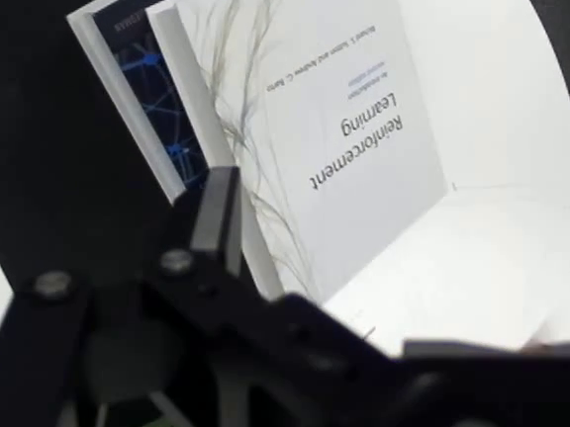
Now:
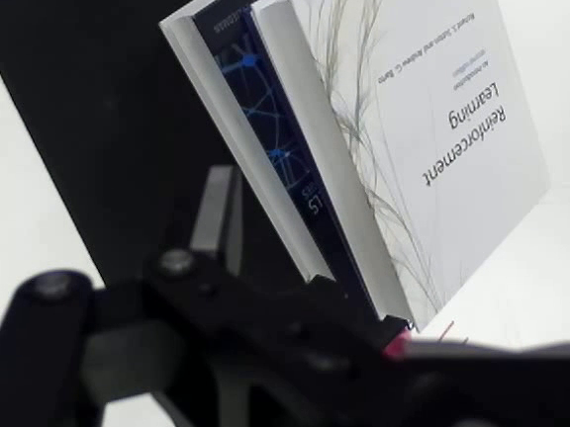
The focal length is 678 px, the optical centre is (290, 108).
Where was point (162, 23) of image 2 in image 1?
[70, 16]
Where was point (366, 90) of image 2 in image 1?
[254, 97]
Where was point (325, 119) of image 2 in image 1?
[211, 122]
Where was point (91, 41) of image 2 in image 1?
out of view
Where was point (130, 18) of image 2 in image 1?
[35, 11]
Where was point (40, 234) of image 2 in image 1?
out of view
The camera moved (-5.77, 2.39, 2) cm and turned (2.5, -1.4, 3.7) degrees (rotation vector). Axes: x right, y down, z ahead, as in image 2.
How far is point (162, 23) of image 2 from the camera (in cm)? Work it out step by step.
In image 1: (70, 16)
Lens distortion: small
Without the rotation = (70, 16) rotated by (-2.5, 1.4, -3.7) degrees = (85, 60)
Parallax in x = 85 - 162 = -77 px
Pixels from centre = 85 - 290 = -205 px
Depth = (focal length * move right - pixels from centre * move ahead) / parallax = (678 * (-5.77) - (-205) * 2) / (-77) = (-3912.06 - (-410)) / (-77) = -3502.06 / (-77) = 45.5 cm
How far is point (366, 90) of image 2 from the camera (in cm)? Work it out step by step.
In image 1: (254, 97)
Lens distortion: small
Without the rotation = (254, 97) rotated by (-2.5, 1.4, -3.7) degrees = (271, 128)
Parallax in x = 271 - 366 = -95 px
Pixels from centre = 271 - 290 = -19 px
Depth = (focal length * move right - pixels from centre * move ahead) / parallax = (678 * (-5.77) - (-19) * 2) / (-95) = (-3912.06 - (-38)) / (-95) = -3874.06 / (-95) = 40.8 cm
